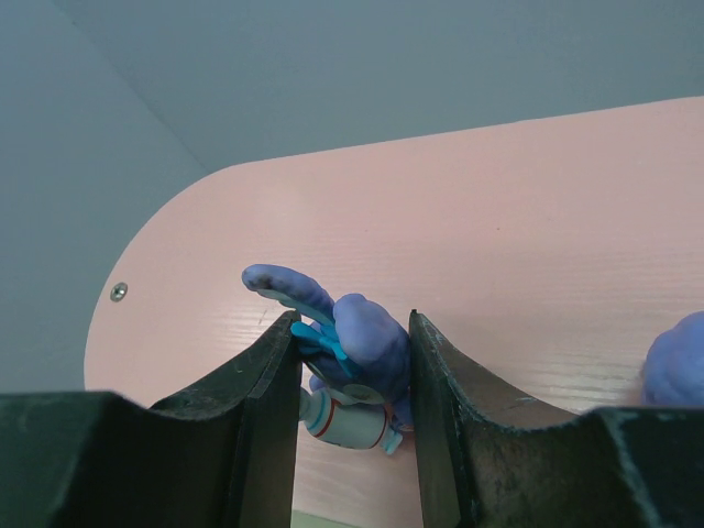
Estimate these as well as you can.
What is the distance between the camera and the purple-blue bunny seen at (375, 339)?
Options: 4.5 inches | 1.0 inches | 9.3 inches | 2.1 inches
4.5 inches
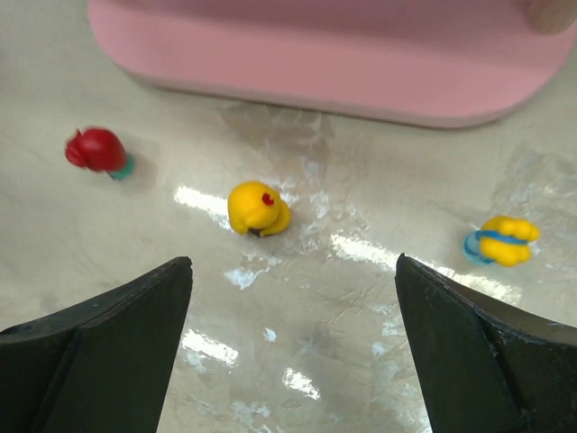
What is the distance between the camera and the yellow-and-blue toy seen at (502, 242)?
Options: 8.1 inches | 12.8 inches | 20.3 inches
8.1 inches
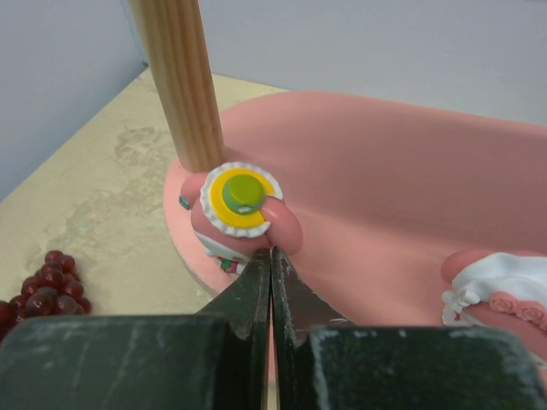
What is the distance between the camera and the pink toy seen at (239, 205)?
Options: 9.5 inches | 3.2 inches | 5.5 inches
5.5 inches
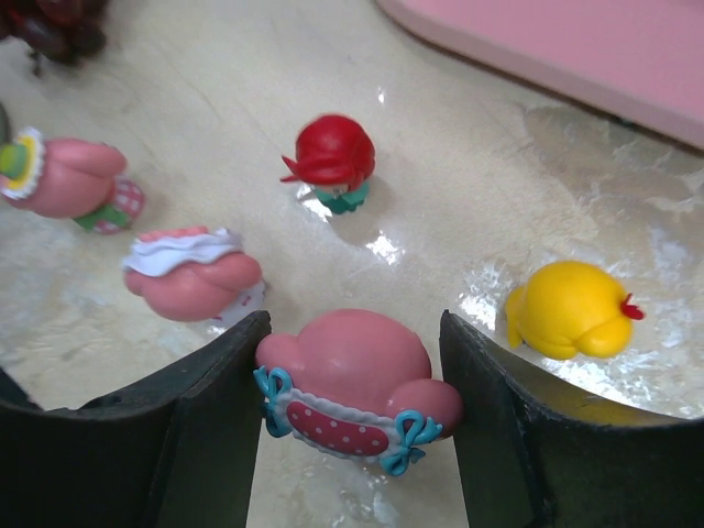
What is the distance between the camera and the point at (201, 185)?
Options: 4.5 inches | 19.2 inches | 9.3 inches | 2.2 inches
9.3 inches
